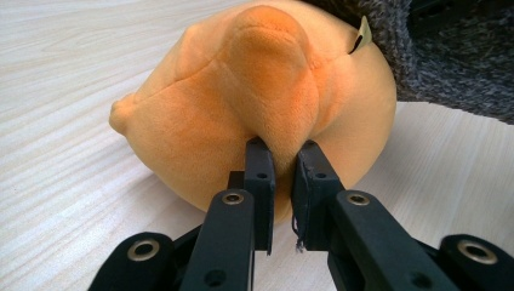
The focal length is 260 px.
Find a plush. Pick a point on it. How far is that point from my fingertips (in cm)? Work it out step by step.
Where the fingertips would meet: at (279, 163), depth ~ 11.4 cm
Plush: at (272, 73), depth ~ 8.7 cm
Forward = object depth - fingertip depth = 8.7 - 11.4 = -2.7 cm
Right of the fingertips ~ -0.5 cm
Down from the fingertips ~ -3.1 cm
Total distance = sqrt(forward**2 + right**2 + down**2) = sqrt((-2.7)**2 + (-0.5)**2 + (-3.1)**2) = 4.1 cm
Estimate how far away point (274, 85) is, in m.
0.088
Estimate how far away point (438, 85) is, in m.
0.139
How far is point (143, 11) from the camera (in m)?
0.287
